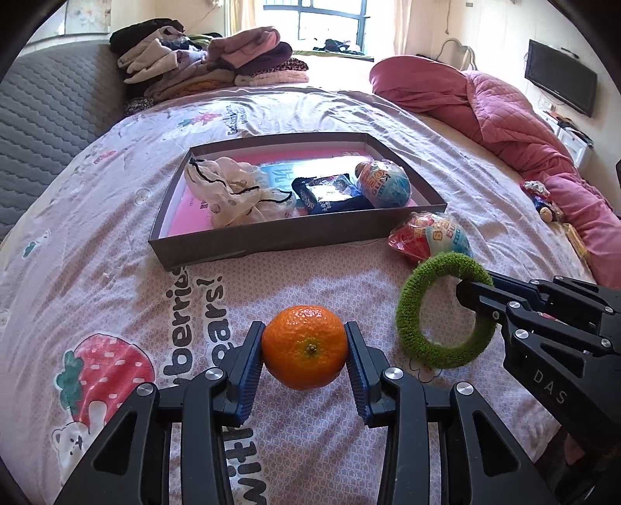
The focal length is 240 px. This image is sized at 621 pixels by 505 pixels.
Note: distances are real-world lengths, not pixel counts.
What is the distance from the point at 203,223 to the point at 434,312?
0.235m

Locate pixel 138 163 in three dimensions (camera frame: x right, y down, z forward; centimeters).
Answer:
(-31.4, -19.1, 33.5)

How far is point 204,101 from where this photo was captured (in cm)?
61.7

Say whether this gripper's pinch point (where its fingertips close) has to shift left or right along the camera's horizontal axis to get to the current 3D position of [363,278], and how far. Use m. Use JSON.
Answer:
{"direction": "right", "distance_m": 0.046}

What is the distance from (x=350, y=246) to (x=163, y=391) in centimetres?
18.6

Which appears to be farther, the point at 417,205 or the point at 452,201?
the point at 452,201

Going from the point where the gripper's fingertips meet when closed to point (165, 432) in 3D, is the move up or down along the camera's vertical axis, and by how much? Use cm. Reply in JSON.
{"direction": "down", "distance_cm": 2.2}

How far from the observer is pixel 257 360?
94mm

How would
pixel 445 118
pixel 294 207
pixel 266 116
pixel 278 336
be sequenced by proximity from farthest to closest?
pixel 445 118
pixel 266 116
pixel 294 207
pixel 278 336

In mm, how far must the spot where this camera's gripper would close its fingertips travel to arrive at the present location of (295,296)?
50

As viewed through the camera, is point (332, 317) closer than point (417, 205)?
Yes

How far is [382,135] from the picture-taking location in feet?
1.458

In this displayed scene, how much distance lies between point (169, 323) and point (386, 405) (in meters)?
0.159

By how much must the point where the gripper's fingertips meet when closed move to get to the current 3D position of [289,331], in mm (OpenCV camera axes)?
(-7, -8, -34)

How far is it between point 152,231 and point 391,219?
0.223 m

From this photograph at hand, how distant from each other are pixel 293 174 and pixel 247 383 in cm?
27.8

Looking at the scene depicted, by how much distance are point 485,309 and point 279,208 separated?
0.187 m

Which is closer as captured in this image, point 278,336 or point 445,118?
point 278,336

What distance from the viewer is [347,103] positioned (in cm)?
57.4

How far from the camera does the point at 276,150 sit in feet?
1.150

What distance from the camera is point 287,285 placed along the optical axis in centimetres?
18.5

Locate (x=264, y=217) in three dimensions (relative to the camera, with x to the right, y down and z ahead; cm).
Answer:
(-3.6, -4.2, 20.3)

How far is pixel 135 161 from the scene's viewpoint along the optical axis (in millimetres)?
345

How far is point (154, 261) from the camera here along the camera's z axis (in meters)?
0.198

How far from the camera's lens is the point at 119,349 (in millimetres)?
133

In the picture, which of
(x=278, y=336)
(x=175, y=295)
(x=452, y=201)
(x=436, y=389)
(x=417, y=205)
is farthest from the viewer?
(x=452, y=201)

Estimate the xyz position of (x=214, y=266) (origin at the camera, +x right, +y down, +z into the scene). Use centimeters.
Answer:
(-8.0, 0.0, 19.7)
